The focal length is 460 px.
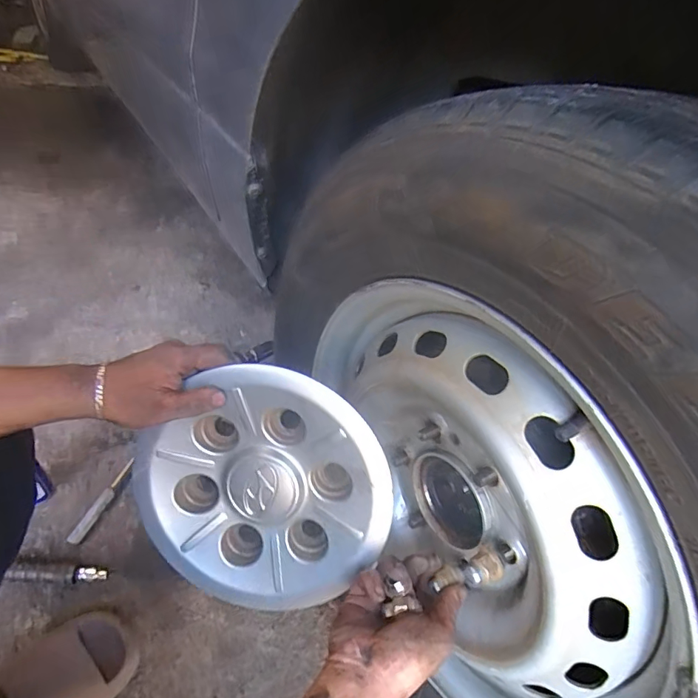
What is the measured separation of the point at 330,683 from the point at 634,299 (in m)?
0.336

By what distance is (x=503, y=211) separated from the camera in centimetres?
26.0

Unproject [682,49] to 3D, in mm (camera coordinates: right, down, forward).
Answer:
(425, -383, 586)

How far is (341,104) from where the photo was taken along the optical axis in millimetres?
598

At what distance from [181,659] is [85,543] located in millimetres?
244

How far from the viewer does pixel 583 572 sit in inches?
11.97

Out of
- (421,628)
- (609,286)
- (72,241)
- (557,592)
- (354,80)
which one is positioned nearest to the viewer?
(609,286)

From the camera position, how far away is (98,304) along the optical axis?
1.186 m

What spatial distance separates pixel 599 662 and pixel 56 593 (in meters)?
0.729

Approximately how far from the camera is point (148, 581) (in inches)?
28.26

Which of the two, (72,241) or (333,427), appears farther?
(72,241)

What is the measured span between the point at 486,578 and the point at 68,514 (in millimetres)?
716

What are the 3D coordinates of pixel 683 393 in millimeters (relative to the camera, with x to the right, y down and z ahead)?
(150, 20, 205)

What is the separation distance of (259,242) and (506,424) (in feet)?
1.482

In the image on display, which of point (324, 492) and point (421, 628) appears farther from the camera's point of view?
point (324, 492)

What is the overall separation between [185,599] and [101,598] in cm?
12.1

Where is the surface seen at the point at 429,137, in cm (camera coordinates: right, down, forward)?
(5.5, -14.4, 31.3)

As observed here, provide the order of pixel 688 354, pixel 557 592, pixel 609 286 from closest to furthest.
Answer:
pixel 688 354 → pixel 609 286 → pixel 557 592

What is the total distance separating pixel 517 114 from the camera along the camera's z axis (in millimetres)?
267

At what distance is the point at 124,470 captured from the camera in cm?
82.4

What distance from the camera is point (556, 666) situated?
339mm

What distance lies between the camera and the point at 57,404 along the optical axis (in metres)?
0.384

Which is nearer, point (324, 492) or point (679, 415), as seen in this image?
point (679, 415)
